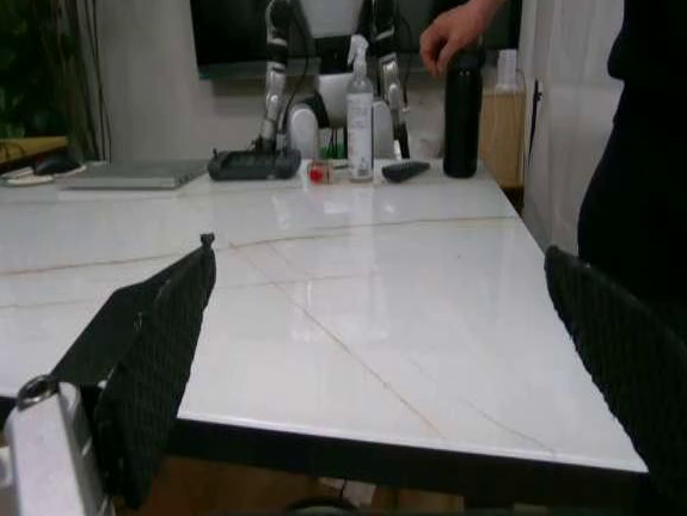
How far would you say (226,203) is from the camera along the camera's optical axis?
0.747m

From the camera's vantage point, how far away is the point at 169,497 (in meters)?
1.227

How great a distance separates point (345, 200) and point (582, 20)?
138.8 cm

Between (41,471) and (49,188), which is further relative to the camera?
(49,188)

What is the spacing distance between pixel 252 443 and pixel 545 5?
2.143 metres

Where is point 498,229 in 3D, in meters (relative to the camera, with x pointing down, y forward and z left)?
(-0.032, 0.580, -0.231)

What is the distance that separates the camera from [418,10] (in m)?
2.247

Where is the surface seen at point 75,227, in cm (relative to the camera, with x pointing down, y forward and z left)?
(-4.0, 67.2, 47.2)

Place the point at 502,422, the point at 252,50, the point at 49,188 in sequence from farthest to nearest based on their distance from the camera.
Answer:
the point at 252,50 → the point at 49,188 → the point at 502,422

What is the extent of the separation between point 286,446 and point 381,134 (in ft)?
3.194

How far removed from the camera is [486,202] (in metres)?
0.687

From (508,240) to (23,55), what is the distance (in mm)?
2977

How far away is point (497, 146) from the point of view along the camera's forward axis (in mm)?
2186

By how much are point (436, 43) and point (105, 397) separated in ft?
2.672

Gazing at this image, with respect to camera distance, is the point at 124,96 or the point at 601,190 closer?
the point at 601,190

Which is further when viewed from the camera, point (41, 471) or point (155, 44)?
point (155, 44)

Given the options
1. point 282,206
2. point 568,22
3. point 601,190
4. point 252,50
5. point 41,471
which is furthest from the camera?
point 252,50

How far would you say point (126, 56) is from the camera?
2.739 metres

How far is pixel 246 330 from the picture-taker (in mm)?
394

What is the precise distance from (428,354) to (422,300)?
0.269 ft

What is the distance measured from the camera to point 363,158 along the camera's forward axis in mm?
809

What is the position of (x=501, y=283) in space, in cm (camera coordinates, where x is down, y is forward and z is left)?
(2.2, 44.9, -18.1)

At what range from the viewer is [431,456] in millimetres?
274
